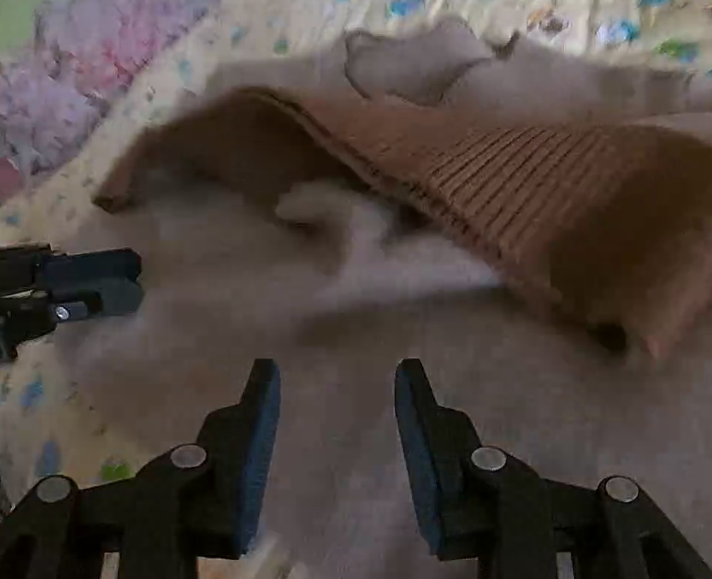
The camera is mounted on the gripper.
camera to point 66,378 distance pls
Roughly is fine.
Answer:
Maybe 0.27 m.
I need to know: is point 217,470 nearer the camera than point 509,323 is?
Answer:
Yes.
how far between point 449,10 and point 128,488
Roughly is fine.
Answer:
It comes to 0.35 m.
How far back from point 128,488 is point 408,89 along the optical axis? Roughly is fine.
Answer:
Point 408,89 sits 0.18 m further back.
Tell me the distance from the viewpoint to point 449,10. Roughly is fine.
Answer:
Maybe 0.29 m.
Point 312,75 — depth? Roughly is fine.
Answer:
I'd say 0.31 m.
